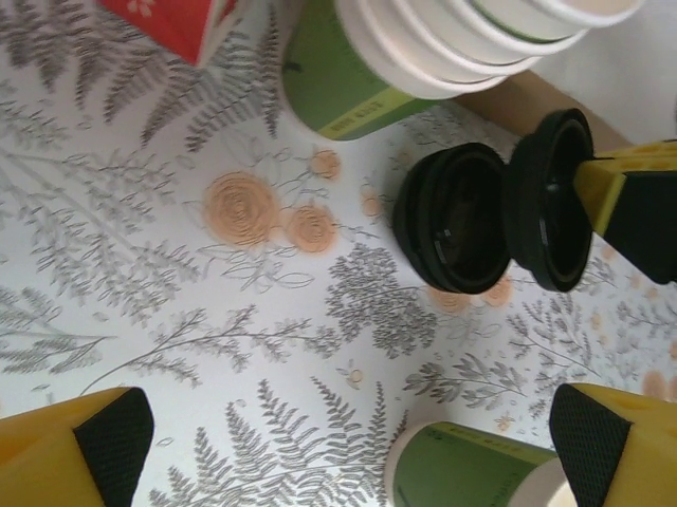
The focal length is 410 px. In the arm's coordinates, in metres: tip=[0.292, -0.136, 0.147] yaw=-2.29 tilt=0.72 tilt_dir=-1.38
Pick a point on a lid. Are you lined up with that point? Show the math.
Lid: pixel (471, 211)
Where the gripper would land if it went straight down: (226, 345)
Error right in the picture ≈ 0.150 m
Error up in the picture ≈ 0.077 m
Picture right, in the arm's axes = (cos(yaw), sin(yaw)) = (cos(-2.29), sin(-2.29)) = (-0.659, -0.752)
Picture up, in the arm's axes = (-sin(yaw), cos(yaw)) = (0.752, -0.659)
Move = error right × picture right + error up × picture up = 0.150 × (-0.659, -0.752) + 0.077 × (0.752, -0.659) = (-0.041, -0.164) m
Target = tip + move = (0.292, -0.136) + (-0.041, -0.164) = (0.251, -0.300) m
Length of the move = √((-0.041)² + (-0.164)²) = 0.169 m
Lined up (within 0.02 m)? 0.169 ≥ 0.02, so no
